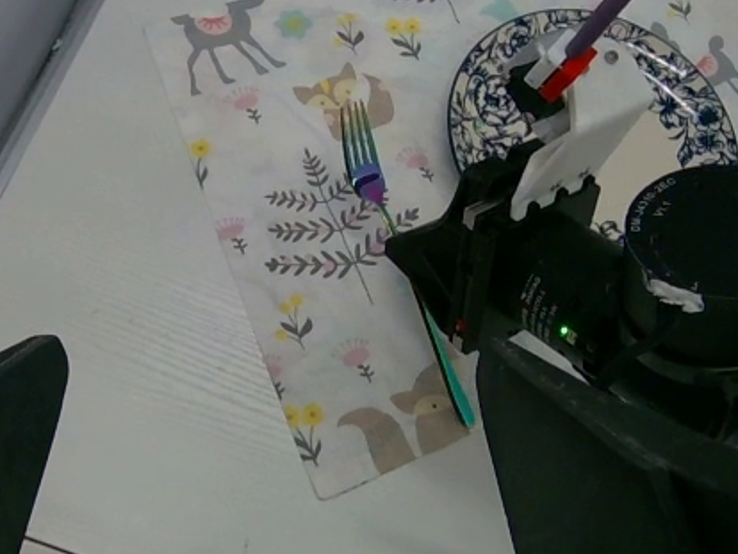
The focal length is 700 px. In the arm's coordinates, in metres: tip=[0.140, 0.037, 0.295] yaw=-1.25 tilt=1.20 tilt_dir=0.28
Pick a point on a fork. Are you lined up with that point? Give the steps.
Fork: pixel (362, 161)
Spot straight below the gripper: (242, 444)
Offset right in the image ~ 0.079 m
Offset up in the image ~ 0.193 m
Image right, in the arm's axes = (cos(yaw), sin(yaw)) = (cos(-1.25), sin(-1.25)) = (0.315, -0.949)
Image up, in the arm's axes = (-sin(yaw), cos(yaw)) = (0.949, 0.315)
Move = offset right * image right + offset up * image up = 0.079 * (0.315, -0.949) + 0.193 * (0.949, 0.315) = (0.208, -0.014) m
New position = tip + move = (0.140, 0.037) + (0.208, -0.014) = (0.348, 0.023) m
Distance to move = sqrt(0.208**2 + (-0.014)**2) = 0.208 m
Lined up (within 0.02 m)? 0.208 >= 0.02, so no
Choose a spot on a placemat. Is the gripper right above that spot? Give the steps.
Placemat: pixel (259, 70)
Spot straight below the gripper: (242, 444)
Offset right in the image ~ 0.005 m
Offset up in the image ~ 0.262 m
Image right, in the arm's axes = (cos(yaw), sin(yaw)) = (cos(-1.25), sin(-1.25)) = (0.315, -0.949)
Image up, in the arm's axes = (-sin(yaw), cos(yaw)) = (0.949, 0.315)
Move = offset right * image right + offset up * image up = 0.005 * (0.315, -0.949) + 0.262 * (0.949, 0.315) = (0.250, 0.078) m
New position = tip + move = (0.140, 0.037) + (0.250, 0.078) = (0.390, 0.115) m
Distance to move = sqrt(0.250**2 + 0.078**2) = 0.262 m
Lined up (within 0.02 m)? 0.262 >= 0.02, so no
